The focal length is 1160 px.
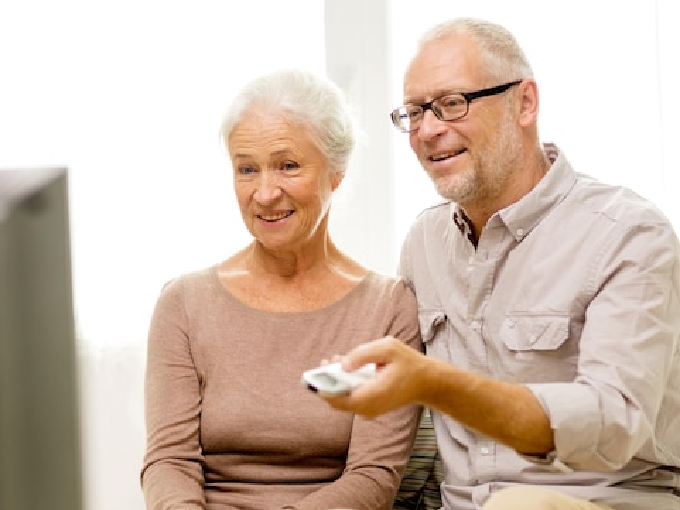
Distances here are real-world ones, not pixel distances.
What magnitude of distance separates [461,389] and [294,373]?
0.53 m

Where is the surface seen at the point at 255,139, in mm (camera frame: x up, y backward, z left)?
(209, -2093, 153)

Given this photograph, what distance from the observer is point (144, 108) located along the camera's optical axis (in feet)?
9.87

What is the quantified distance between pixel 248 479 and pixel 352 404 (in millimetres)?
630

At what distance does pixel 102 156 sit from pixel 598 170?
1264mm

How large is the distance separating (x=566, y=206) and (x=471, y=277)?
0.20 meters

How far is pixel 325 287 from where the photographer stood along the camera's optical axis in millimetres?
2167

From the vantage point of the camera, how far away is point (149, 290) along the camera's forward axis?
2.96 m

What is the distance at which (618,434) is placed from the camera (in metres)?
1.66

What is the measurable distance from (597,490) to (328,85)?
877 millimetres

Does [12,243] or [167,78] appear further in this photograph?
[167,78]

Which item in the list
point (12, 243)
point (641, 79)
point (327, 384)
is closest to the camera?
point (12, 243)

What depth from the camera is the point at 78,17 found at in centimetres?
304

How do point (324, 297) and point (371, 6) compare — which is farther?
point (371, 6)

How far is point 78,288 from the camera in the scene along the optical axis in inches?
116

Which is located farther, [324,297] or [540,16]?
[540,16]

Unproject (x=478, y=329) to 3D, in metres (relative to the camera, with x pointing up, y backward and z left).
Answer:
(-0.13, -1.97, -0.23)

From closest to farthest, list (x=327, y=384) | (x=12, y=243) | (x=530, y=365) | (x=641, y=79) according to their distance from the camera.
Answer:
(x=12, y=243) → (x=327, y=384) → (x=530, y=365) → (x=641, y=79)

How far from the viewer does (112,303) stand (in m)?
2.96

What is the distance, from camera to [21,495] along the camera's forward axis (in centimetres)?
59

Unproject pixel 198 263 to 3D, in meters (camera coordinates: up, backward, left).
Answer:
(-0.02, -2.97, 0.36)

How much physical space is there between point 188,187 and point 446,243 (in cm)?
107

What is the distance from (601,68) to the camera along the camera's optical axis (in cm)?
292
